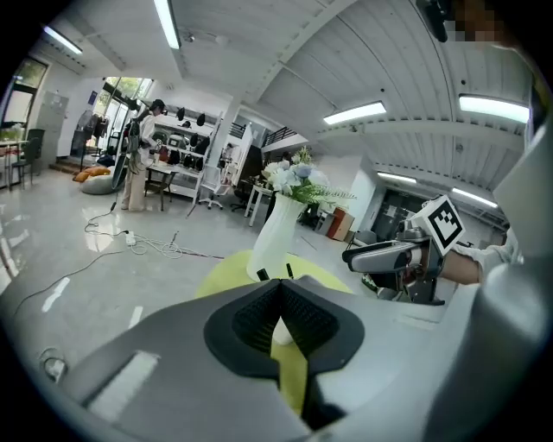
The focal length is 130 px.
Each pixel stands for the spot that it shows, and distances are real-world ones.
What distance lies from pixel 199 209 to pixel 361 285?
3.17 m

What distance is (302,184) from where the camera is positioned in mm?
265

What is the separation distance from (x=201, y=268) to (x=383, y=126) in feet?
11.74

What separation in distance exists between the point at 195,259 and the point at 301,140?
4.47 meters

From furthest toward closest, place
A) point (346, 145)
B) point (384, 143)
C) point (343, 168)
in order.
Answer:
point (343, 168) → point (346, 145) → point (384, 143)

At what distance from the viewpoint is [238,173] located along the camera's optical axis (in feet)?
15.56

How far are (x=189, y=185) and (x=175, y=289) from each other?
9.917 feet

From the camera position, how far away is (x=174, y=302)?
64.8cm

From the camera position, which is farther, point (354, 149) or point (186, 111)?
point (354, 149)

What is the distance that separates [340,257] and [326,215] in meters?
1.52

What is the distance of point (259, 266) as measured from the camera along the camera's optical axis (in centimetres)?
31.8

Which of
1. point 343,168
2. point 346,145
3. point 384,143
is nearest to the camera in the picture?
point 384,143

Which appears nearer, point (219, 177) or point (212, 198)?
point (219, 177)

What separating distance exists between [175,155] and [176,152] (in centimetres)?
7.0

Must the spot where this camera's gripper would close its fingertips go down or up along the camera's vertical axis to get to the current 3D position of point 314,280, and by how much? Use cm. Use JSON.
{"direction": "down", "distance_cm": 8.6}

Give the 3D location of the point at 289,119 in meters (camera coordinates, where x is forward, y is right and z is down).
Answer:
(3.025, 0.310, -2.699)

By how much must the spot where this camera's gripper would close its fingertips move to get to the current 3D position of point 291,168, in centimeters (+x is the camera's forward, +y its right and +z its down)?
(16.5, 2.1, -16.4)

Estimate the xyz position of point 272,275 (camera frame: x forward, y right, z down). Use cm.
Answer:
(33.0, -1.5, 15.2)

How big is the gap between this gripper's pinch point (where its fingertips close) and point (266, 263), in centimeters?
21.4

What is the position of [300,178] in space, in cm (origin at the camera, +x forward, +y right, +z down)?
(26.7, 4.6, -8.6)

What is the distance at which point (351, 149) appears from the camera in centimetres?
346.3

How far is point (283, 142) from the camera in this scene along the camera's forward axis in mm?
4918

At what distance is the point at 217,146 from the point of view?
2613mm

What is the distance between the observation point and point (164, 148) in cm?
182.9

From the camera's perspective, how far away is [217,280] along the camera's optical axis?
27.7 cm

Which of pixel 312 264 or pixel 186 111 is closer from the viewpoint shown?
pixel 312 264

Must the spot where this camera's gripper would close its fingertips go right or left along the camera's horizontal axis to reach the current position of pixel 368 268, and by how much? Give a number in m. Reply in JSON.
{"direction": "right", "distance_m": 0.114}
